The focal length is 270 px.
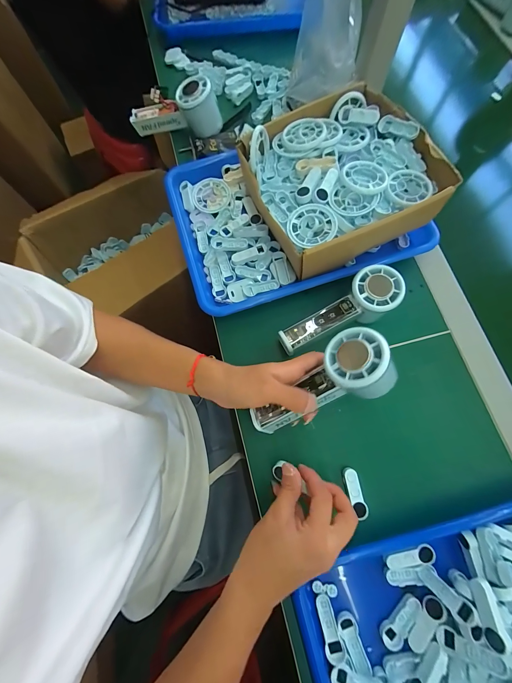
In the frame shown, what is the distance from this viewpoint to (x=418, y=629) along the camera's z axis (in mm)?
263

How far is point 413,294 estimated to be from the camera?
0.37 metres

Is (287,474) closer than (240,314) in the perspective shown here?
Yes

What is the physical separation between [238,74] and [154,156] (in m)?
0.42

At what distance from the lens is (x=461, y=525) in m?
0.27

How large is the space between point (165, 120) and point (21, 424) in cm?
48.9

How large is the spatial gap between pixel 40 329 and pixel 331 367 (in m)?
0.25

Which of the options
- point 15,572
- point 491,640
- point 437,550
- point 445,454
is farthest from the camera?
point 445,454

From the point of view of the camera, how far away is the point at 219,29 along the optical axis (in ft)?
1.63

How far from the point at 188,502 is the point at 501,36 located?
956mm

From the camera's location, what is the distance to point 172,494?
0.34 m

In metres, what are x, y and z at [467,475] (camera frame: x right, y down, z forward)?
(0.244, 0.155, 0.313)

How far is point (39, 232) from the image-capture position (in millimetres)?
670

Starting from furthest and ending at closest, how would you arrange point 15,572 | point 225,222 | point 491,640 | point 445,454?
point 225,222 → point 445,454 → point 491,640 → point 15,572

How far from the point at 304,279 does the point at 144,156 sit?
2.572ft

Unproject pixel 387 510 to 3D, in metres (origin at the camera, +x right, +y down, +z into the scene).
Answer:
(0.154, 0.197, 0.317)

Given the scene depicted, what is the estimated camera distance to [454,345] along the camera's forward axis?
35.1 centimetres

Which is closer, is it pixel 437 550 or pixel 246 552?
pixel 246 552

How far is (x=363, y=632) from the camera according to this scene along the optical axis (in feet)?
0.92

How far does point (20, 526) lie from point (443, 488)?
399 mm

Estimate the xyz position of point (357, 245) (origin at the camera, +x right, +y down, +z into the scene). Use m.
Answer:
(0.121, -0.115, 0.324)

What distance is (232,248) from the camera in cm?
38.3

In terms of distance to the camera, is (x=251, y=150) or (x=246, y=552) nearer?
(x=246, y=552)
